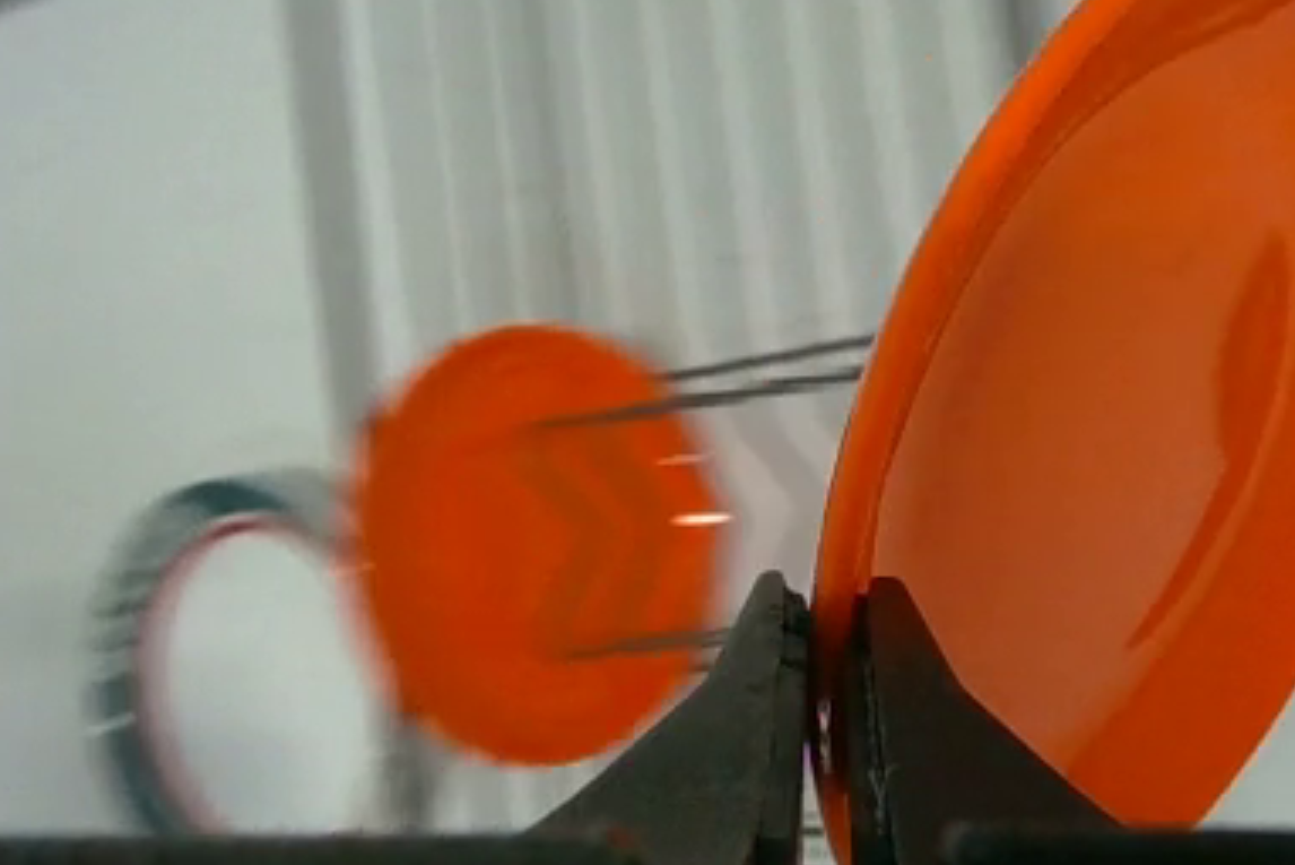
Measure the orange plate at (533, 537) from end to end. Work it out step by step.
Actual span ≈ 14.2 cm
Opposite edges: (471, 341), (605, 743)
Apparent span = √((605 - 471)² + (743 - 341)²) = 424 px
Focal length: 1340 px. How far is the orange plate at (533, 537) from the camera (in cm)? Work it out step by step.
Distance from the camera = focal length · actual span / apparent span = 1340 · 14.2 / 424 = 44.9 cm
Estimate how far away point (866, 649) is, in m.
0.119
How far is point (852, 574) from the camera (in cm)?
13.0
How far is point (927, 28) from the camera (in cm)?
48.1
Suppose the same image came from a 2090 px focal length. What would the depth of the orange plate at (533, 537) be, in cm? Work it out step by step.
Distance from the camera = focal length · actual span / apparent span = 2090 · 14.2 / 424 = 70.0 cm
